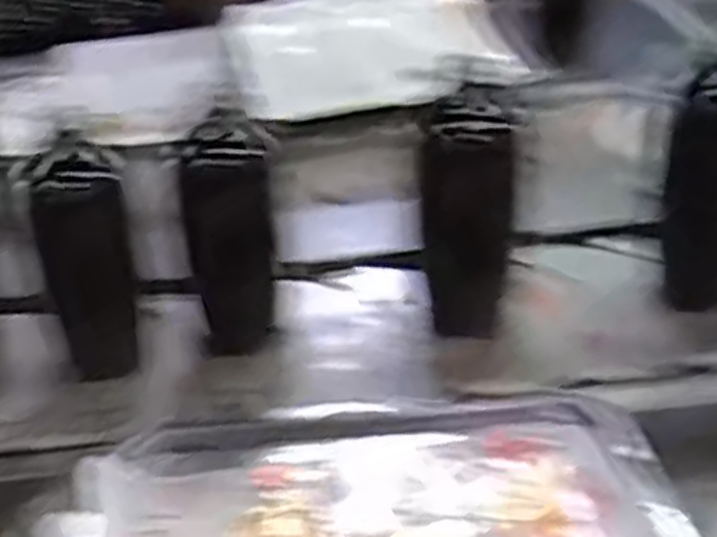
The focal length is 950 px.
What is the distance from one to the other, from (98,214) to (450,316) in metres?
0.286

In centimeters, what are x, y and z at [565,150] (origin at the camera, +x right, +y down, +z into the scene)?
(22.6, -13.2, 109.0)

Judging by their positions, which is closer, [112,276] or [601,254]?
[112,276]

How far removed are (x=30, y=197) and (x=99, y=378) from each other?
0.497ft

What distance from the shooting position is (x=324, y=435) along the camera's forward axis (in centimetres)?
59.1

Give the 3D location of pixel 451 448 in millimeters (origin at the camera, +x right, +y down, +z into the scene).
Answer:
(52, 102, 558)

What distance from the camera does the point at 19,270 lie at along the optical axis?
67.5 centimetres

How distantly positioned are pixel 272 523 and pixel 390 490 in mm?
68

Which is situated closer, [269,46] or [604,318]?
[604,318]

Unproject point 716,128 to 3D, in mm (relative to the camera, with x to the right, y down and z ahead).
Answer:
(260, -104, 736)

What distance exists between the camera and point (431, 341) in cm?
72.1

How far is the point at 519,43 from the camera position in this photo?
4.093 feet

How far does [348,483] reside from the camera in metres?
0.555

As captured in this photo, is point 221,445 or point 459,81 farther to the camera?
point 459,81

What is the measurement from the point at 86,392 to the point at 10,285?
0.099 metres

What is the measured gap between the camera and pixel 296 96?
1478 mm

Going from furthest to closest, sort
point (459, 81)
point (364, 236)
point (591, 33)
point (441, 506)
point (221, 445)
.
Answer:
point (591, 33), point (364, 236), point (459, 81), point (221, 445), point (441, 506)

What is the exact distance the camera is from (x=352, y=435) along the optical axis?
584 millimetres

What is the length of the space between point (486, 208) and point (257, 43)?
0.901m

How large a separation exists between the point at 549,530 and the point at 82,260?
14.47 inches

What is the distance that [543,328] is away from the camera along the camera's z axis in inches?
29.96

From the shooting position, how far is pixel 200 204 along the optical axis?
68.0 centimetres

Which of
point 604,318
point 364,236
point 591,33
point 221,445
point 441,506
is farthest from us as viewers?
point 591,33
